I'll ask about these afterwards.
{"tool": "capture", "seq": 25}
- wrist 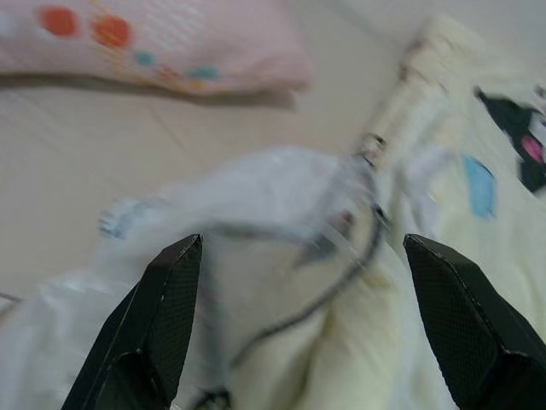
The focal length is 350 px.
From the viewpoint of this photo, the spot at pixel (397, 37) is 76.4 centimeters away.
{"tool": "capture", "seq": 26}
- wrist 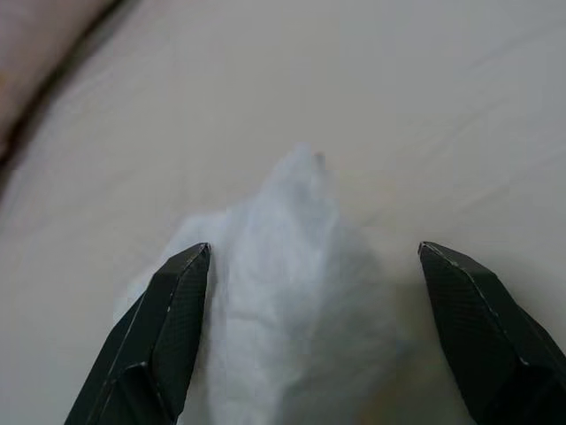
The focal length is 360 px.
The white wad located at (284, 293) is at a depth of 8.6 centimeters.
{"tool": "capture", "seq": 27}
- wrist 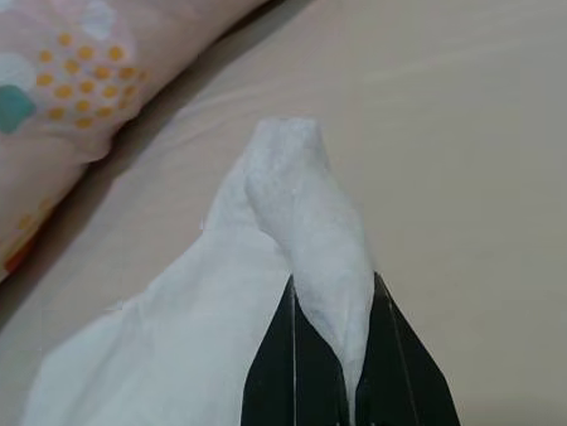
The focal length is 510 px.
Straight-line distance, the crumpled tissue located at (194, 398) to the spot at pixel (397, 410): 6.3 centimeters.
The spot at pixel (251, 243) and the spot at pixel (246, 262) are 0.5 centimeters apart.
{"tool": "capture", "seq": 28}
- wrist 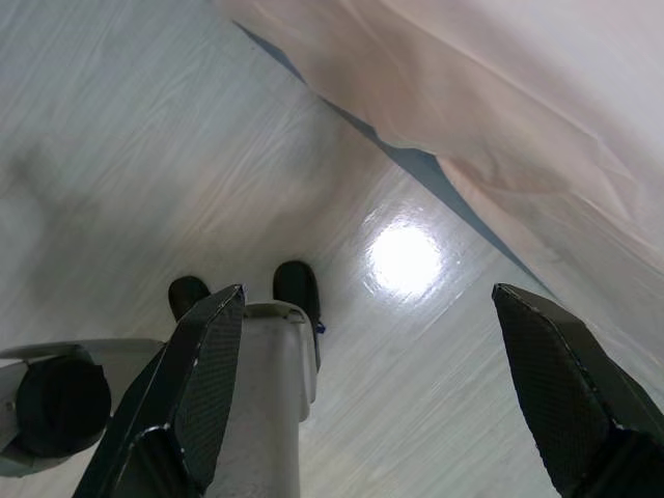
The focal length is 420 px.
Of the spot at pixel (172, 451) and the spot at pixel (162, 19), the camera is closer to the spot at pixel (172, 451).
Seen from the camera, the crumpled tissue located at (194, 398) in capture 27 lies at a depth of 11.8 centimeters.
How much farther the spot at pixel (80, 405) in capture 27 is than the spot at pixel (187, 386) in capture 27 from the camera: 3.7 centimeters.
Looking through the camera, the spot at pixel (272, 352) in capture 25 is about 30.5 centimeters away.
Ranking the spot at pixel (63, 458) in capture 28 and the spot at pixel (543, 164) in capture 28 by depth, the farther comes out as the spot at pixel (63, 458) in capture 28.
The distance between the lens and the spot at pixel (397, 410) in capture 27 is 6.8 centimeters.
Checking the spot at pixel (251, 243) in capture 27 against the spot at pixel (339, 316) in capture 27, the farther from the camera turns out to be the spot at pixel (251, 243) in capture 27.
